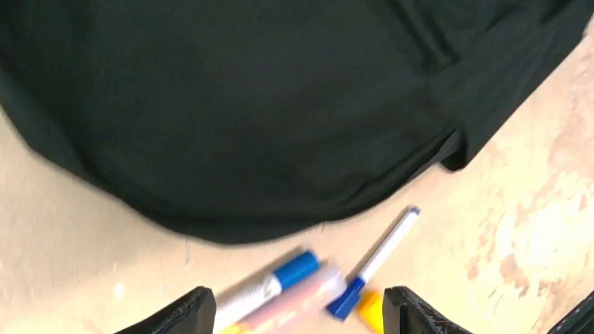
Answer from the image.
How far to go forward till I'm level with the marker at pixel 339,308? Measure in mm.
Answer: about 75 millimetres
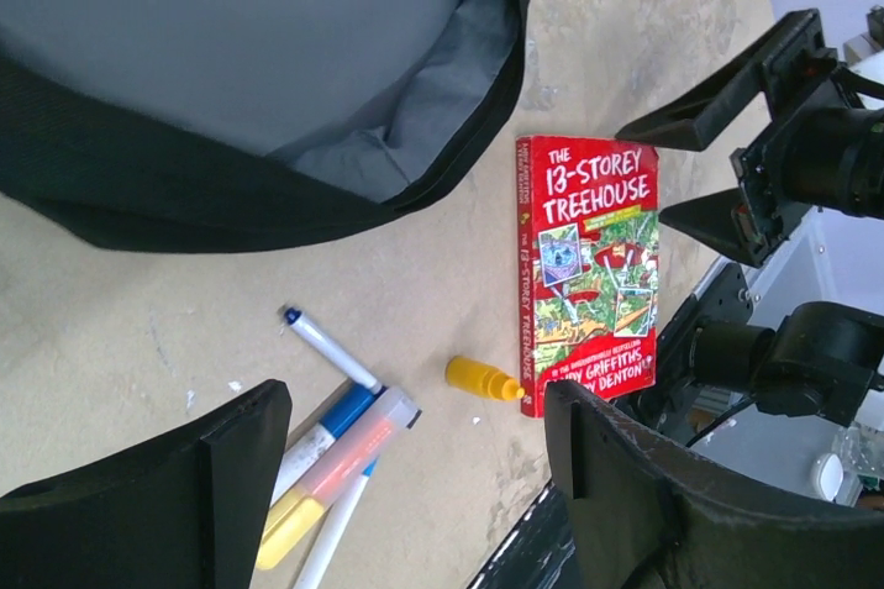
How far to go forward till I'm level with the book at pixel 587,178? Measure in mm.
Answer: about 239 millimetres
